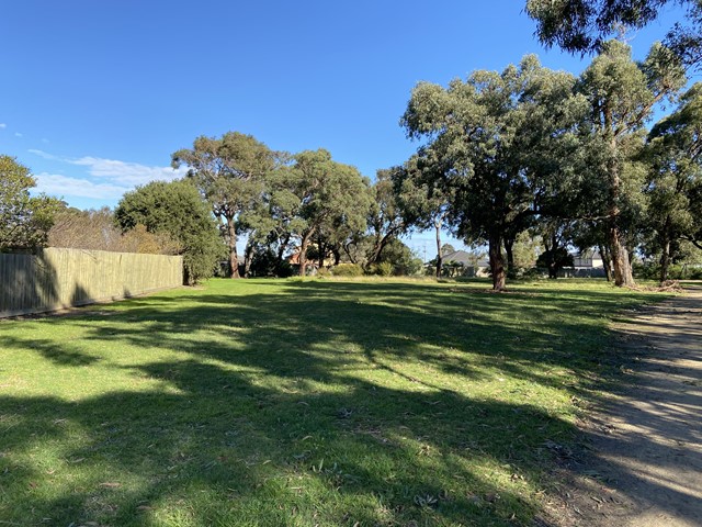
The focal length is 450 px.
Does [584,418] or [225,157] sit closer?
[584,418]

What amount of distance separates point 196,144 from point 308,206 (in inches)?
512

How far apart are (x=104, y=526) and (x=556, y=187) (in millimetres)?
19920

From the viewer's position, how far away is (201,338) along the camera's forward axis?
891 centimetres

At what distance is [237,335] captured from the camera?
940 centimetres

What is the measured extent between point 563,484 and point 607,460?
2.26 ft

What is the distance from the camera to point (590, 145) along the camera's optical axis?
1856 cm

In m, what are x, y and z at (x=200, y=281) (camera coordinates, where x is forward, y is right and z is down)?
(33.56, -11.36, 1.36)

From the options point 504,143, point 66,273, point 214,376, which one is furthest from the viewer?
point 504,143

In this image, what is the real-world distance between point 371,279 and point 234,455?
38046 mm

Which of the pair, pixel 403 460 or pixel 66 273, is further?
pixel 66 273

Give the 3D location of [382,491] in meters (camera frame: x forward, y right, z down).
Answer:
(2.97, 0.21, 1.52)

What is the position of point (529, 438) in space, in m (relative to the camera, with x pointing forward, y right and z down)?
(4.00, 1.60, 1.57)

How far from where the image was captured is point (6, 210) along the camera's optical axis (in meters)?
15.1

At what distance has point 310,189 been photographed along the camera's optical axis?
47.9 meters

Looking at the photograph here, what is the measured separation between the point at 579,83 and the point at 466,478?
2212 cm

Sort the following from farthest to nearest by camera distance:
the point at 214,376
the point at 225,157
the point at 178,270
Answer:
1. the point at 225,157
2. the point at 178,270
3. the point at 214,376

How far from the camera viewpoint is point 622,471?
3438 mm

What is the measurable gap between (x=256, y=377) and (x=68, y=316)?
32.1ft

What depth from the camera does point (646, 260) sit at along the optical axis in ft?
217

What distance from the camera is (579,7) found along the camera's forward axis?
7.31 metres

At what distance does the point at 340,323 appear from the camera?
1130 centimetres
